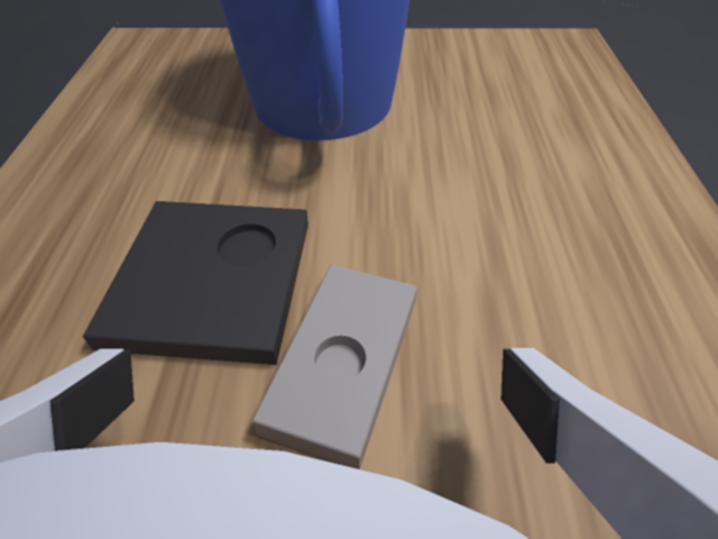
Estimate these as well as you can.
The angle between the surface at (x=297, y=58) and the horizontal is 86 degrees.
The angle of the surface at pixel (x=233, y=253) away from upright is 90 degrees.
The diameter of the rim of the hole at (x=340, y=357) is 0.02 metres.
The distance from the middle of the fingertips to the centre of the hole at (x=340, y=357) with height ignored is 0.02 metres.
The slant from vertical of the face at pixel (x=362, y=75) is 6 degrees.
